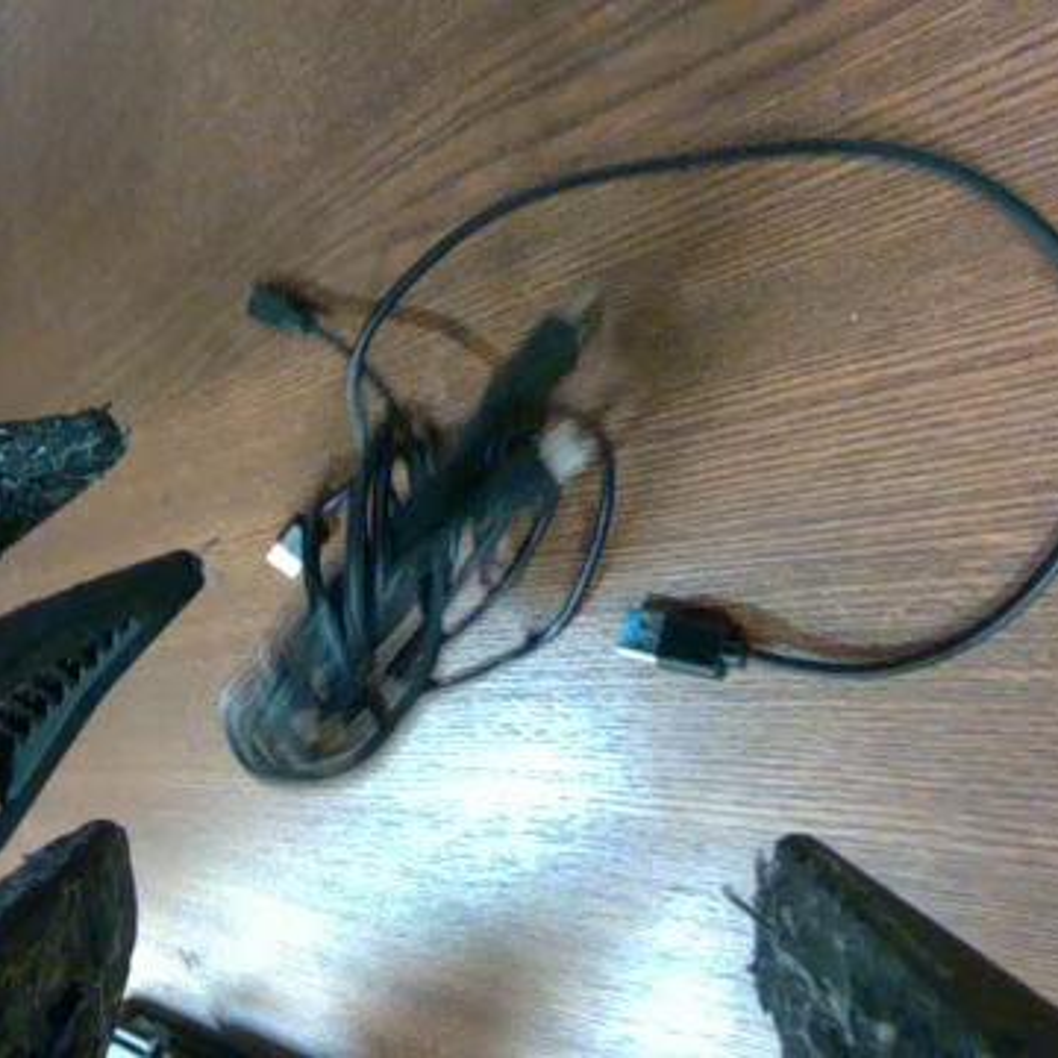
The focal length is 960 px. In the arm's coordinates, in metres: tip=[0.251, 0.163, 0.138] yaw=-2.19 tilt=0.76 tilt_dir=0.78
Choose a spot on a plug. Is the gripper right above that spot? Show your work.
Plug: at (686, 639)
Going straight down, the gripper lands at: (942, 538)
Error right in the image ≈ -0.054 m
Error up in the image ≈ -0.038 m
Image right, in the arm's axes = (cos(yaw), sin(yaw)) = (cos(-2.19), sin(-2.19)) = (-0.580, -0.814)
Image up, in the arm's axes = (-sin(yaw), cos(yaw)) = (0.814, -0.580)
Move = error right × image right + error up × image up = -0.054 × (-0.580, -0.814) + (-0.038) × (0.814, -0.580) = (0.000, 0.066) m
Target = tip + move = (0.251, 0.163) + (0.000, 0.066) = (0.251, 0.229) m
Distance to move = √(0.000² + 0.066²) = 0.066 m
Lined up (within 0.02 m)? 0.066 ≥ 0.02, so no
